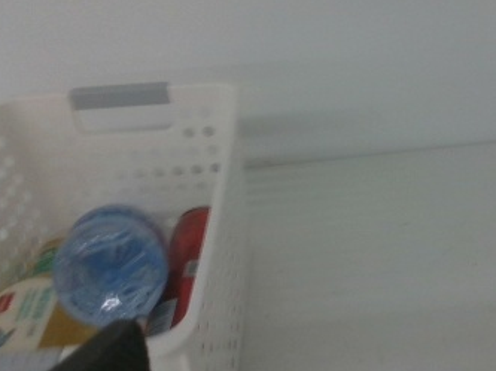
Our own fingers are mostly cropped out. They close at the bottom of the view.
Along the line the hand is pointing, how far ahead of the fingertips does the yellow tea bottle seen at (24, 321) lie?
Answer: ~10.2in
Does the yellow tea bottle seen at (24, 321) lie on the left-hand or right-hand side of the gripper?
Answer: left
